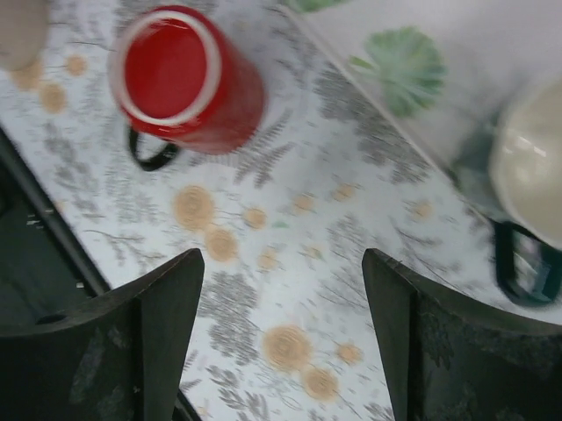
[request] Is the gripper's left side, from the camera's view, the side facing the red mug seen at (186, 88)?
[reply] yes
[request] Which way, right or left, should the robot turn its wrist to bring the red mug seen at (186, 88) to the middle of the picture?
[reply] left
